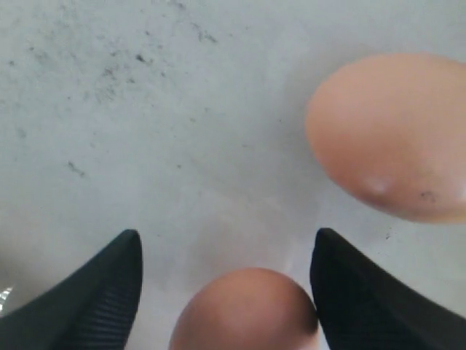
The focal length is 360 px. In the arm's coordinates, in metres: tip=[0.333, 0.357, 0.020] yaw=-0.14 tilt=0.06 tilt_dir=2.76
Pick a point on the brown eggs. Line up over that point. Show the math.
Brown eggs: pixel (248, 310)
Going straight down, the gripper lands at: (230, 255)
Error right in the image ≈ 0.006 m
Error up in the image ≈ -0.002 m
Image right, in the arm's axes = (cos(yaw), sin(yaw)) = (cos(-0.14), sin(-0.14)) = (0.990, -0.140)
Image up, in the arm's axes = (-sin(yaw), cos(yaw)) = (0.140, 0.990)
Move = error right × image right + error up × image up = 0.006 × (0.990, -0.140) + (-0.002) × (0.140, 0.990) = (0.006, -0.003) m
New position = tip + move = (0.333, 0.357) + (0.006, -0.003) = (0.339, 0.354) m
Distance to move = √(0.006² + (-0.003)²) = 0.007 m
Lined up to begin with (within 0.02 m)? 0.007 < 0.02, so yes
